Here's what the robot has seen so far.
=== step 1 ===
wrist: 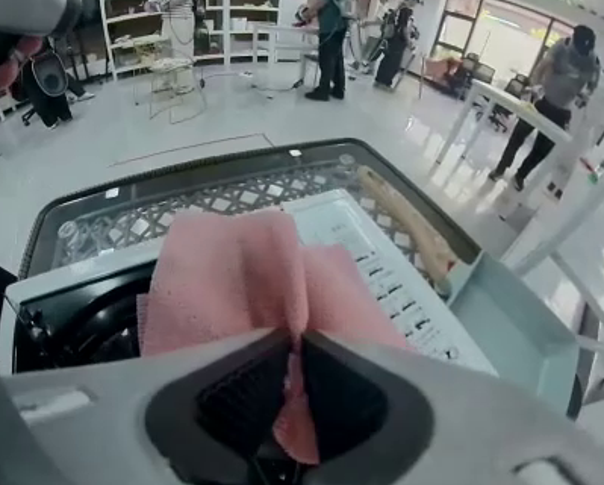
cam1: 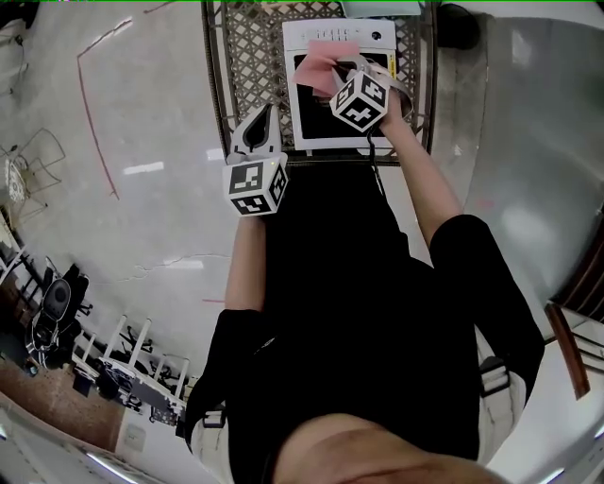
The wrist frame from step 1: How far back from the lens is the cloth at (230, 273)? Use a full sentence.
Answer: The distance between the camera and the cloth at (230, 273) comes out to 5.0 inches.
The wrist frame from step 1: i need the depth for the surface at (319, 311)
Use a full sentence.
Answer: The camera depth at the surface at (319, 311) is 4.7 inches.
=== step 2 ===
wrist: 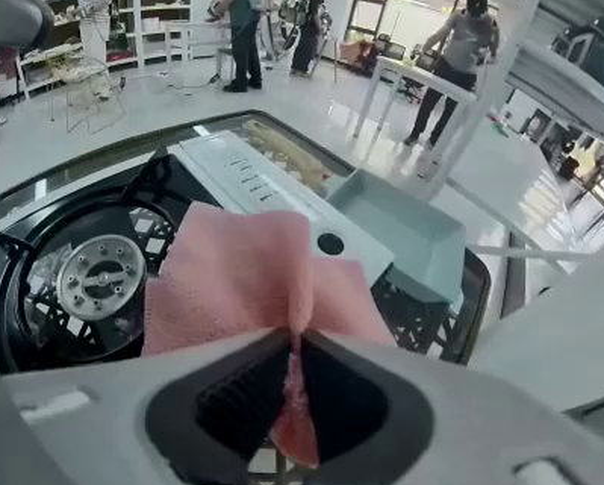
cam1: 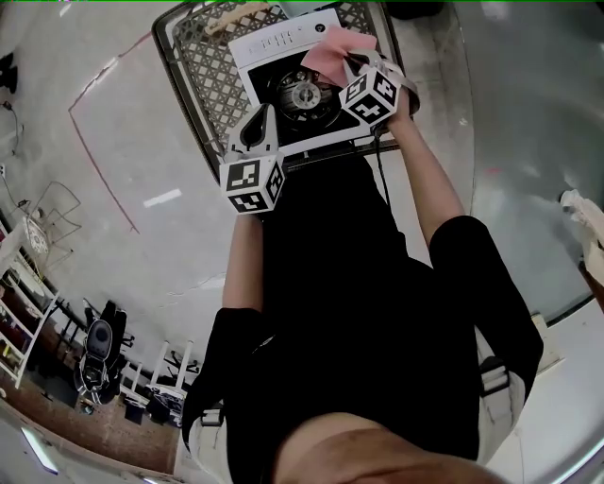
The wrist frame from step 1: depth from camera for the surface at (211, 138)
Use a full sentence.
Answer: The camera sees the surface at (211, 138) at a depth of 62.5 inches.
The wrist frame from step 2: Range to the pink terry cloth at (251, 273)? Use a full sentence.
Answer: Measured from the camera, the pink terry cloth at (251, 273) is 5.1 inches away.
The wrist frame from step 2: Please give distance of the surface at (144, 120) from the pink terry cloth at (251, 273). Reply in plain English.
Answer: Straight-line distance, the surface at (144, 120) to the pink terry cloth at (251, 273): 89.4 inches.
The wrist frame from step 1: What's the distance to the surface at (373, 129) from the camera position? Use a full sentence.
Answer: The surface at (373, 129) is at a depth of 79.6 inches.
